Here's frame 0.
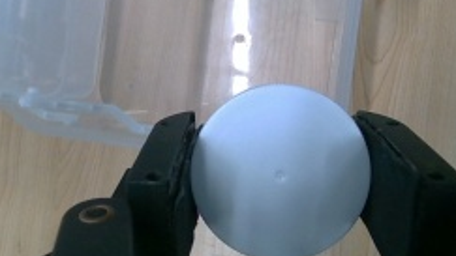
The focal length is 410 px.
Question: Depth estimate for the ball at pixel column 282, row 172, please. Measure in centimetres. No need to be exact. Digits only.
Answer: 8

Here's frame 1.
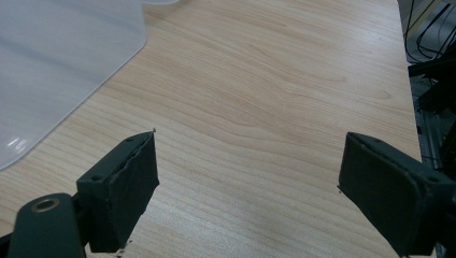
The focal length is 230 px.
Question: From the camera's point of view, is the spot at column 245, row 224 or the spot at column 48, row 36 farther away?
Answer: spot at column 48, row 36

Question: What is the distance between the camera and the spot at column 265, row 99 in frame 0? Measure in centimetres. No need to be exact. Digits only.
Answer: 9

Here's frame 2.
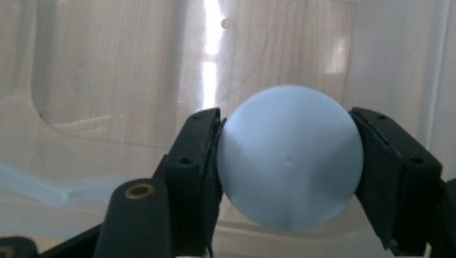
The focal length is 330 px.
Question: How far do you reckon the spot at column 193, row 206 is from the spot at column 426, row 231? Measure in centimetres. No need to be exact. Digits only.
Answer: 5

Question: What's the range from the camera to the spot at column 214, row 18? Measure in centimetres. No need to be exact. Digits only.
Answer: 18

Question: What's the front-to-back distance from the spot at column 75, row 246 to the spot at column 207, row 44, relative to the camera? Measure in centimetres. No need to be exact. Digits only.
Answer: 11

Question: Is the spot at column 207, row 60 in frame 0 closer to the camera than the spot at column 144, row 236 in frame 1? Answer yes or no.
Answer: no

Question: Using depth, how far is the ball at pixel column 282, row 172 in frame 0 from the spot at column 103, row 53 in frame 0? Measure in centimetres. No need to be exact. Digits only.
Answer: 27

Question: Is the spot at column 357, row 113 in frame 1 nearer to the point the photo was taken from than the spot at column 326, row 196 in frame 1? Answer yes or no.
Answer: no

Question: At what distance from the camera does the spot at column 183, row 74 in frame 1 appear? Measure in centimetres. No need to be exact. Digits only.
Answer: 20

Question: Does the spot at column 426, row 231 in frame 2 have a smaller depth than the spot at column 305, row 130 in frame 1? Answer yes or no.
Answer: yes

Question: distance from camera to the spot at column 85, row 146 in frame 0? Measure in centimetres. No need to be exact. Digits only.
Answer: 33

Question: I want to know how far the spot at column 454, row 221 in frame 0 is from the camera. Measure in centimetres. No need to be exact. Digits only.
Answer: 7

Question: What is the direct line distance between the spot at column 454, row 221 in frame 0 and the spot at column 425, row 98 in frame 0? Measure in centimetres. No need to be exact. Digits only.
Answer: 23

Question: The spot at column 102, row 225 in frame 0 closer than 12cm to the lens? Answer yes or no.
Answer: yes

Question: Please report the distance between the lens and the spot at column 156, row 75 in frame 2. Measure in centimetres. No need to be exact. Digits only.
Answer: 19

